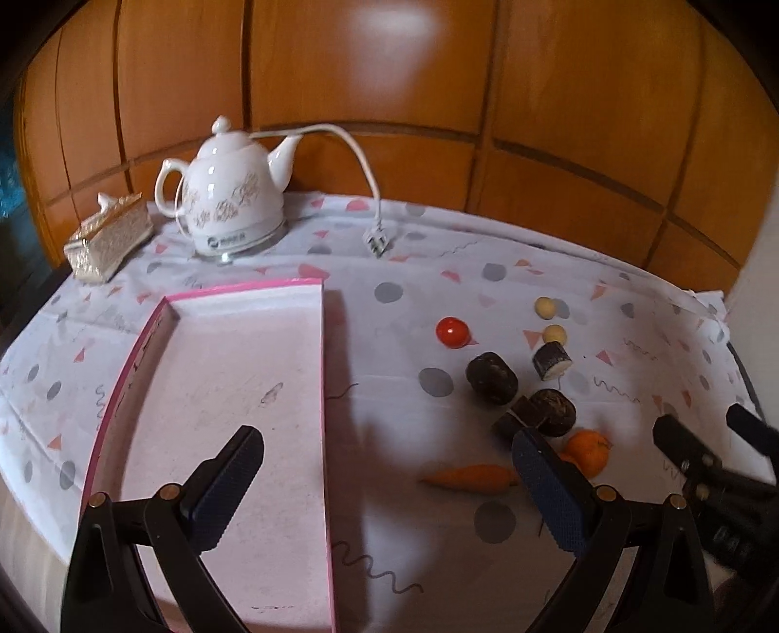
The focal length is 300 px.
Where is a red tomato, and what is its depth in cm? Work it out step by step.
Location: (451, 332)
Edge pixels: (440, 319), (465, 345)
Span in the image = sqrt((465 - 440)^2 + (345 - 319)^2) = 36 px
True span: about 3.3 cm
Distance from the camera = focal length * true span / span in the image = 300 * 3.3 / 36 = 27.5 cm
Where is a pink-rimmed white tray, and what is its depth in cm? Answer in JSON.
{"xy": [233, 360], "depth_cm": 24.0}
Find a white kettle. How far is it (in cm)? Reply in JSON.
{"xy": [233, 194], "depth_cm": 30.6}
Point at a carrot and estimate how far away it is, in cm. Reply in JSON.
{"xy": [470, 477], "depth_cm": 17.3}
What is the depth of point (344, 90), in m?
0.325
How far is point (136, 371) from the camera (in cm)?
20.4
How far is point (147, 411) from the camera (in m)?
0.192
